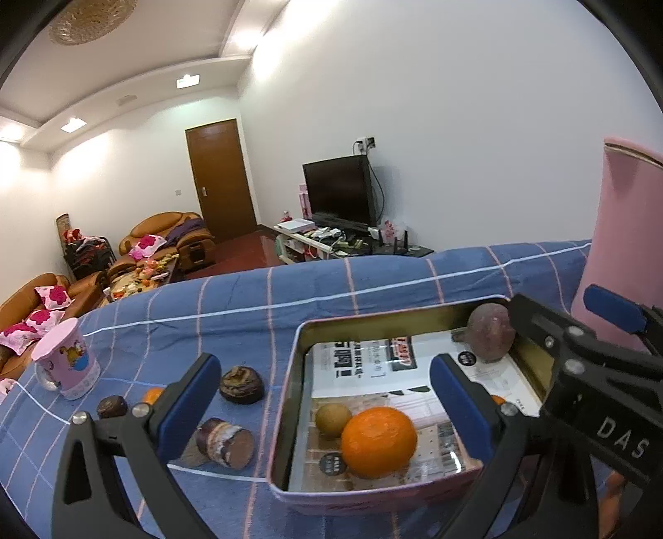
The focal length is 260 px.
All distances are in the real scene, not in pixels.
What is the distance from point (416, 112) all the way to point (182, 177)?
375.0 centimetres

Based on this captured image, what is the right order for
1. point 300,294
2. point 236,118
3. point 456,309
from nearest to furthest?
point 456,309 < point 300,294 < point 236,118

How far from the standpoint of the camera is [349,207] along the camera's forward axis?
5.410 ft

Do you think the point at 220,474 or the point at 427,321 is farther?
the point at 427,321

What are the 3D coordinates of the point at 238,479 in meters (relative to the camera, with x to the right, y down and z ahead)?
(-0.061, 0.140, 0.134)

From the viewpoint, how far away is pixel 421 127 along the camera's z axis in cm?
107.1

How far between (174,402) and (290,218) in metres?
2.436

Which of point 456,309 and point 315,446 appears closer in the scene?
point 315,446

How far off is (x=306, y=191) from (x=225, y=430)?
7.344 ft

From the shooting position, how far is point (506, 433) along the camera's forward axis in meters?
0.051

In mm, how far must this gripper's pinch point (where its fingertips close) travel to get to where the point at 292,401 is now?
64

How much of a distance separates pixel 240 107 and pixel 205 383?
4791 millimetres

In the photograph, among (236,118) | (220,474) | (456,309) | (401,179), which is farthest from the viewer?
(236,118)

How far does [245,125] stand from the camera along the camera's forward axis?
348.8 cm

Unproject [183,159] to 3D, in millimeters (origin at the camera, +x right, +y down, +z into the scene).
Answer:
(-2291, -2019, 3333)

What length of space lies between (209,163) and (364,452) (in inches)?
175.91

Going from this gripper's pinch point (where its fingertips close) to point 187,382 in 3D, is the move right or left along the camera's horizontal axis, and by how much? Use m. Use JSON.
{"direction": "left", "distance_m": 0.050}

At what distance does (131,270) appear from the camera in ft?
8.132

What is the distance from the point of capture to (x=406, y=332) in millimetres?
229

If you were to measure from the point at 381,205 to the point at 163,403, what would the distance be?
1.651m

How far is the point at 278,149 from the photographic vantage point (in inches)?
105.96

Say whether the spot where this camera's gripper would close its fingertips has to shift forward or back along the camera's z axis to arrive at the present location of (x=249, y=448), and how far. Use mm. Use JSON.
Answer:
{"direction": "forward", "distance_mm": 21}

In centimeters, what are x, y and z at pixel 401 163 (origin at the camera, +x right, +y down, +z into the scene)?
(44.9, -68.9, 129.7)

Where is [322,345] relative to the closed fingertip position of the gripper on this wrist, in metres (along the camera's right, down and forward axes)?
(-0.001, 0.024, 0.105)

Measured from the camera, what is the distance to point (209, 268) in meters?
3.028

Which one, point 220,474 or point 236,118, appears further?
point 236,118

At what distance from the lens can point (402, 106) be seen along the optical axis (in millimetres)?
1103
